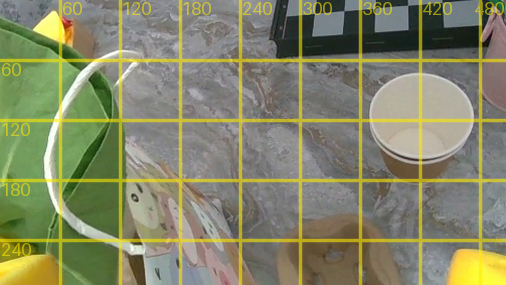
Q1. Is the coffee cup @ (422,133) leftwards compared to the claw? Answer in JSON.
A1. {"value": false}

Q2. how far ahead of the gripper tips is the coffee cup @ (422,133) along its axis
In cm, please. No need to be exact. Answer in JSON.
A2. {"value_cm": 32}

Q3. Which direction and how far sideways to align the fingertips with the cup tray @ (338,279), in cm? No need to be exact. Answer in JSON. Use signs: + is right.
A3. {"right_cm": 9}

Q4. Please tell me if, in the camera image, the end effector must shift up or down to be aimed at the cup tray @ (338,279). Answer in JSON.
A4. {"value": "down"}

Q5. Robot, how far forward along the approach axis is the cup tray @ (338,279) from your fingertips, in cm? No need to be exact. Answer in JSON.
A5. {"value_cm": 22}

